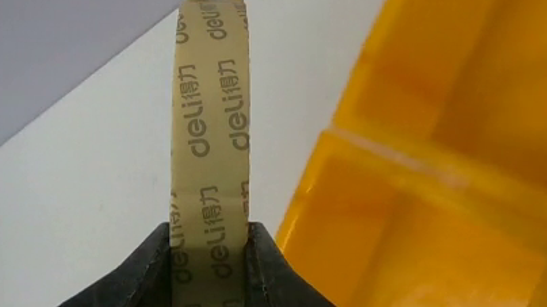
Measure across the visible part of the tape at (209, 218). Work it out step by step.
Real size ≈ 1.7 cm
Edge pixels: (172, 167), (248, 169)
Apparent size = sqrt((248 - 172)^2 + (169 - 167)^2) = 76 px
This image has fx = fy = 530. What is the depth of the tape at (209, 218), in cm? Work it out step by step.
Distance from the camera = focal length * real size / apparent size = 530 * 1.7 / 76 = 11.9 cm
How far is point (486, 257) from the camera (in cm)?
26.2
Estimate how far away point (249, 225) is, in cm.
14.2
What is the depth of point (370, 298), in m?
0.301
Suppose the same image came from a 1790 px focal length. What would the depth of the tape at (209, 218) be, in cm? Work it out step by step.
Distance from the camera = focal length * real size / apparent size = 1790 * 1.7 / 76 = 40.0 cm
